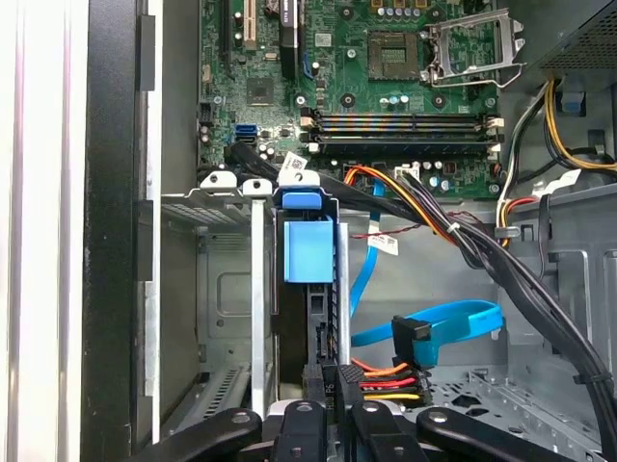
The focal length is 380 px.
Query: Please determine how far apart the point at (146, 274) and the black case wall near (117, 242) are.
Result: 0.016 meters.
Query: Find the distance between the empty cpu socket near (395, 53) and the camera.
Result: 0.313 meters.
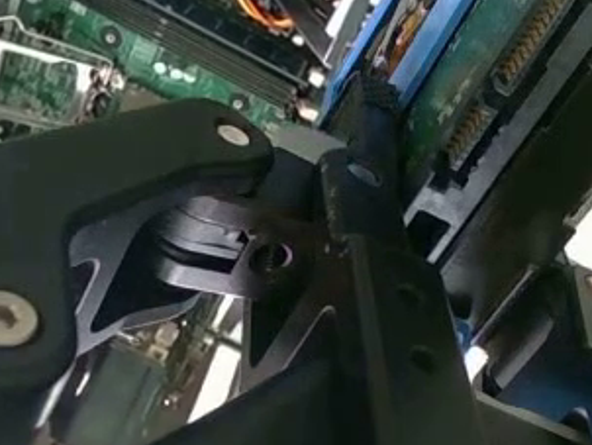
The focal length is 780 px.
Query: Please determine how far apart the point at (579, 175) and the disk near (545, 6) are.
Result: 0.026 meters.
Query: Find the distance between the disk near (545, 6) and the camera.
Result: 0.108 meters.
